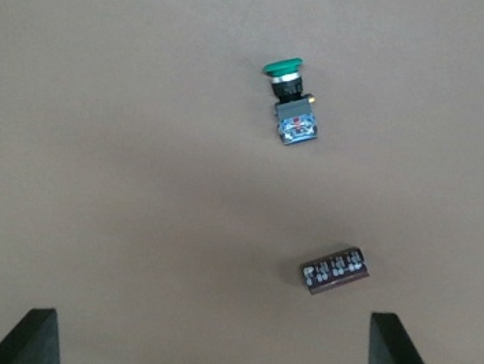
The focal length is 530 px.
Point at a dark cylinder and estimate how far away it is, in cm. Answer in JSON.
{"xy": [335, 272], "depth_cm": 52.1}
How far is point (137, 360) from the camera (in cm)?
56.0
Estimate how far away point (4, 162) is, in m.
0.541
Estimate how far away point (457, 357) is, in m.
0.553
